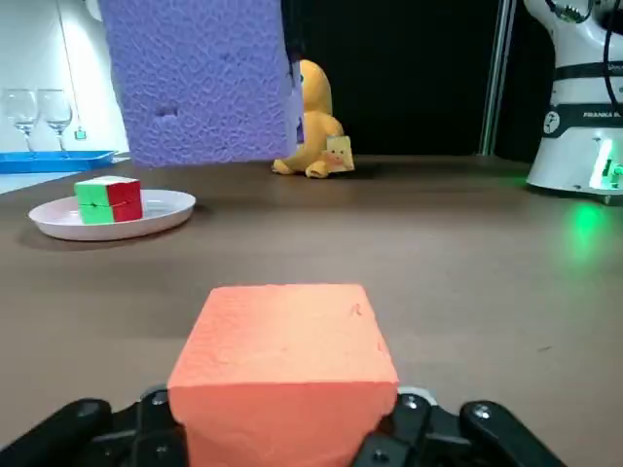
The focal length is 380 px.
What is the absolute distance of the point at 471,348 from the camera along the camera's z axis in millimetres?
222

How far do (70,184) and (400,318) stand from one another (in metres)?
0.719

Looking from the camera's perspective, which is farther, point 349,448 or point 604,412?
point 604,412

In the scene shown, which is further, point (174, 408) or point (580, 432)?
point (580, 432)

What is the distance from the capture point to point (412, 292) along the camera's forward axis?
29.3cm

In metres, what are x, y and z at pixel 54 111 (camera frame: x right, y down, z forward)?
(-0.723, -0.356, 1.044)

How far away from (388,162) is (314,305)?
1010 mm

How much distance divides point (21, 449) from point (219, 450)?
0.146ft

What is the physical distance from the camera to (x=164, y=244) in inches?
15.40

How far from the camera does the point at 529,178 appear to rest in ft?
2.305

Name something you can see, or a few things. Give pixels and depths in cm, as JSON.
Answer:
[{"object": "purple foam block", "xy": [201, 77], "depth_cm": 19.2}]

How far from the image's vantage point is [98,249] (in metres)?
0.377

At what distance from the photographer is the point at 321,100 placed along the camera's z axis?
2.547 ft

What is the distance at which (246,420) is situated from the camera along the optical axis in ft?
0.309

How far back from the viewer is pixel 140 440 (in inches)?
3.28

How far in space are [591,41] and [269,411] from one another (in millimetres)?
741

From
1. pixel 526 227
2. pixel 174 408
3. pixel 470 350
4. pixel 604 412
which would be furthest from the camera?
pixel 526 227

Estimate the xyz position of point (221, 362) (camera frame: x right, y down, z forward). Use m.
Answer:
(-0.024, 0.033, 0.100)
